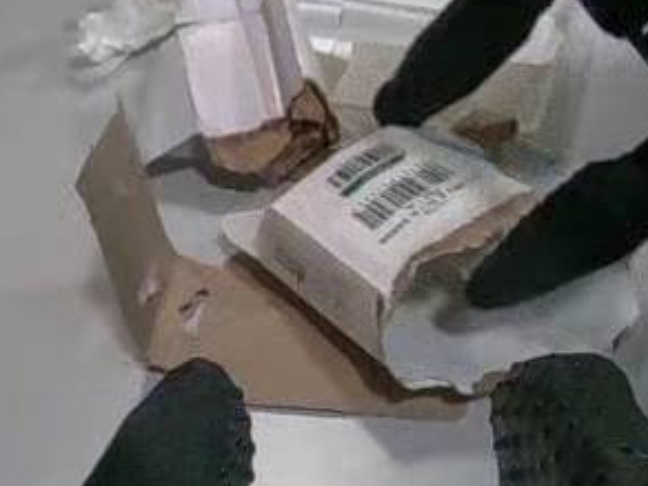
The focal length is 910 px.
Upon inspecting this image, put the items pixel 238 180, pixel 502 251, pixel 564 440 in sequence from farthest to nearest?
pixel 238 180
pixel 502 251
pixel 564 440

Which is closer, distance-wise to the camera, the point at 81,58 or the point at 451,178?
the point at 451,178

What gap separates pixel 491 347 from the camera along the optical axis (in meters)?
0.277

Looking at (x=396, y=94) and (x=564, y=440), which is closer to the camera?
(x=564, y=440)

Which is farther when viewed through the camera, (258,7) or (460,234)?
(258,7)

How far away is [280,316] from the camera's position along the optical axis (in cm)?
28.8

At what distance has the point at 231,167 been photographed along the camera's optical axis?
0.329 meters

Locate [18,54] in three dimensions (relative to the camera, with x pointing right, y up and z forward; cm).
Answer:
(-13.9, 8.6, 41.4)

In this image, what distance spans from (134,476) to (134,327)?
215 millimetres

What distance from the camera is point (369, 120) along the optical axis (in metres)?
0.361

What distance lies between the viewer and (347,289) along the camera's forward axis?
0.863 feet

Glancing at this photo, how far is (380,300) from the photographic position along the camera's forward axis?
0.252 m

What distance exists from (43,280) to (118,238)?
1.96 inches

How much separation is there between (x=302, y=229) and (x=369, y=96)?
0.112m

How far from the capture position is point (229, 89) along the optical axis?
0.338 meters

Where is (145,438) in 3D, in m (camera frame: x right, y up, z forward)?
(-0.016, -0.018, 0.080)

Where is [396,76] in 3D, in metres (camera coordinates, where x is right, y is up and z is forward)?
(0.023, 0.053, 0.299)

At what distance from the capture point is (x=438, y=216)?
0.265m

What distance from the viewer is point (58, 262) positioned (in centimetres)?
31.3

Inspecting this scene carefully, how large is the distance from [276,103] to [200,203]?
1.80 inches

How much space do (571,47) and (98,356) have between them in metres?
0.231

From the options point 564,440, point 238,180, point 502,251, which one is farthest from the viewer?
point 238,180

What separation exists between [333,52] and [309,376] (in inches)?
6.23
